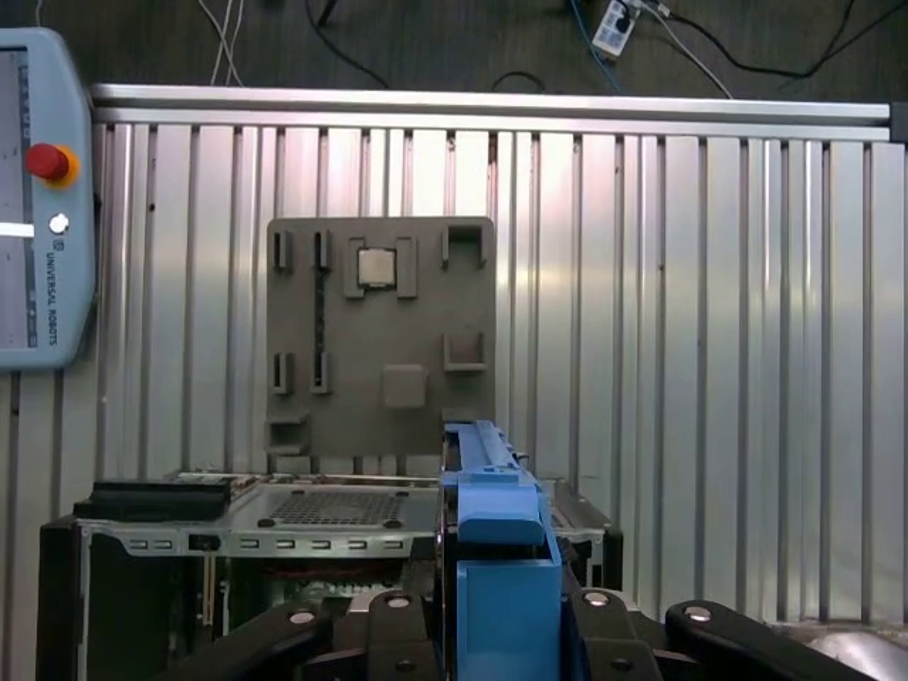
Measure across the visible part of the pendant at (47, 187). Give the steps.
Physical size ~ 29.6 cm
Endpoints: (47, 29), (47, 368)
Size in the image = 368 - 29 = 339 px
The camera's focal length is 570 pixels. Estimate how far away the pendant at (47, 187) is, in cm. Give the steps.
Distance from the camera = focal length * physical size / size in the image = 570 * 29.6 / 339 = 49.8 cm
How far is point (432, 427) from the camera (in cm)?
51.4
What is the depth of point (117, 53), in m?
1.383
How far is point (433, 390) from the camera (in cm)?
51.5
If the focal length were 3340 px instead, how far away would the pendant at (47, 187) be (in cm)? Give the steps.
Distance from the camera = focal length * physical size / size in the image = 3340 * 29.6 / 339 = 291.6 cm
